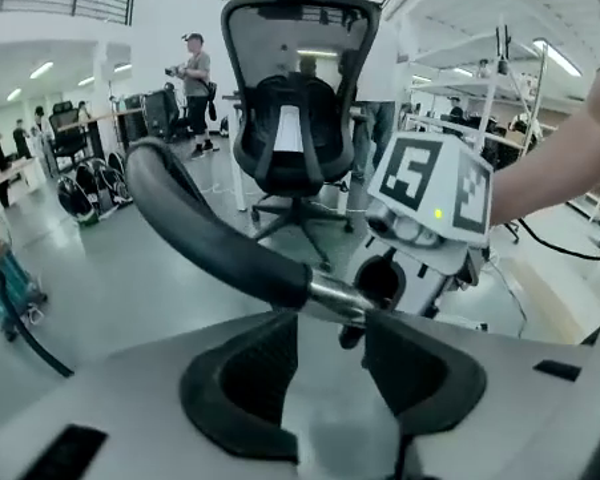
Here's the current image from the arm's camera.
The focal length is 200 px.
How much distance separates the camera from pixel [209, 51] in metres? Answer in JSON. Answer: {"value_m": 2.97}
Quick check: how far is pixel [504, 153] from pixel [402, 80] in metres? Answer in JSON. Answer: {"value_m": 2.05}
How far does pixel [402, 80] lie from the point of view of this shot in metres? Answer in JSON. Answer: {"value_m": 2.31}
